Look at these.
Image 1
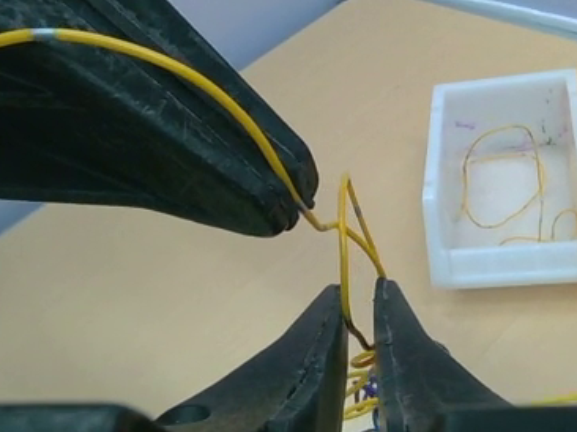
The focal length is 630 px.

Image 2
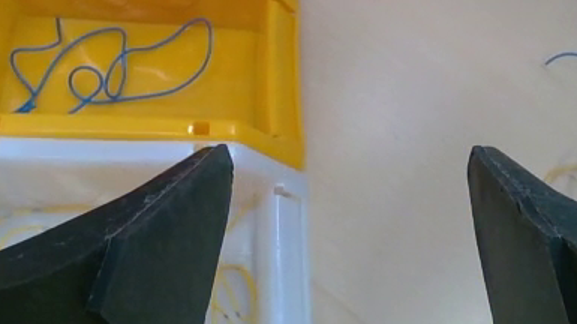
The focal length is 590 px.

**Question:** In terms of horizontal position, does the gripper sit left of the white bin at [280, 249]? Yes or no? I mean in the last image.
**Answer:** No.

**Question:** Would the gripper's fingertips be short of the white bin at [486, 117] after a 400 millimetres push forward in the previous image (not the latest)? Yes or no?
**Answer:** No.

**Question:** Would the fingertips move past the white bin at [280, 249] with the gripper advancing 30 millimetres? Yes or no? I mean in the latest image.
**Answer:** No.

